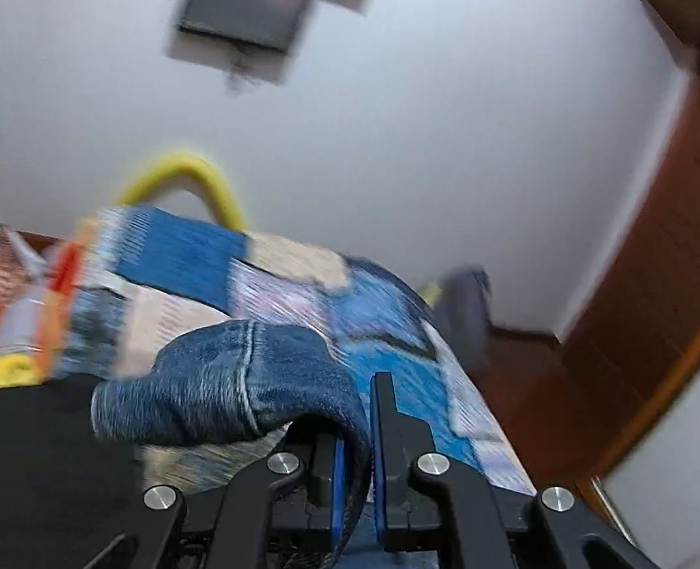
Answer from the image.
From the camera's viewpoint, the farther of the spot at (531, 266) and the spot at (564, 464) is the spot at (531, 266).
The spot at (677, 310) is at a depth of 143 cm.
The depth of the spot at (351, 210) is 150 cm.
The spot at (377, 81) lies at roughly 125 cm from the camera.
